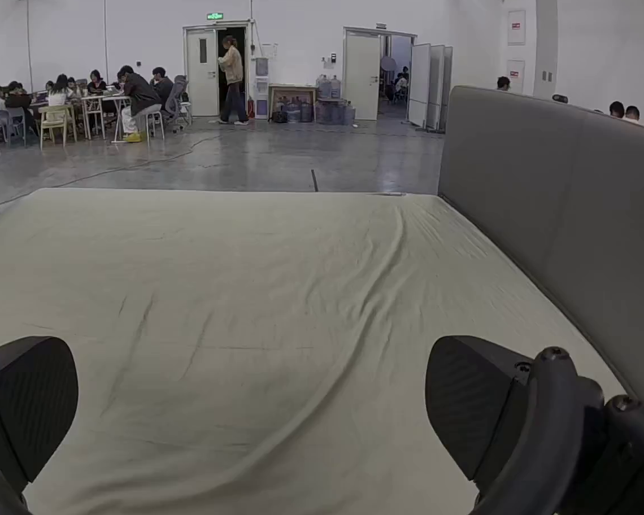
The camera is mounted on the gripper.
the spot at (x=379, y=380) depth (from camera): 58.5 centimeters
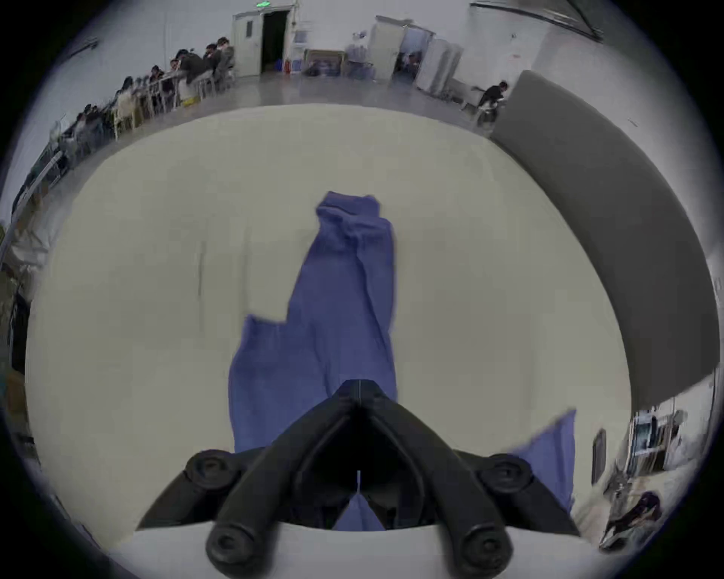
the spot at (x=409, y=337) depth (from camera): 24.0 centimeters
